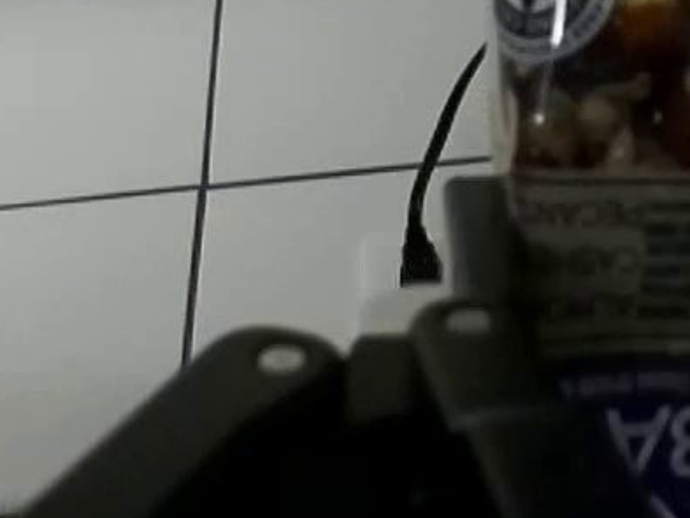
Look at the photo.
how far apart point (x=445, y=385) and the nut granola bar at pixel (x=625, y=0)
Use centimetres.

5

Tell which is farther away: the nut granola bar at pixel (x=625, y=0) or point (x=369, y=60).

point (x=369, y=60)

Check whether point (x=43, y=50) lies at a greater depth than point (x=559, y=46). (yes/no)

Yes

